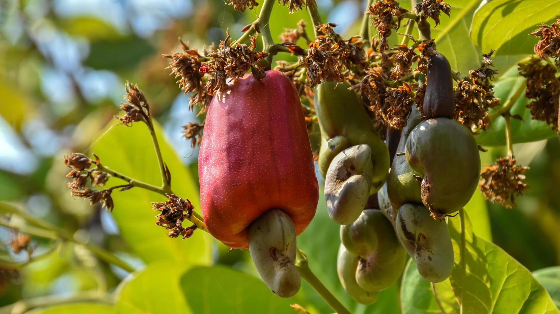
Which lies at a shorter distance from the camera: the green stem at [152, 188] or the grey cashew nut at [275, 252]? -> the grey cashew nut
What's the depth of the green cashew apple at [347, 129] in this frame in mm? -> 403 millimeters
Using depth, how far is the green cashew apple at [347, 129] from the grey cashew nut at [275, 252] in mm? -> 68 millimeters
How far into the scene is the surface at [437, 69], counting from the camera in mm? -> 368 millimeters
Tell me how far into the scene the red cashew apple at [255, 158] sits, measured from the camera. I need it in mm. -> 372 millimeters
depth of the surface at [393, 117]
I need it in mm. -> 387 millimeters
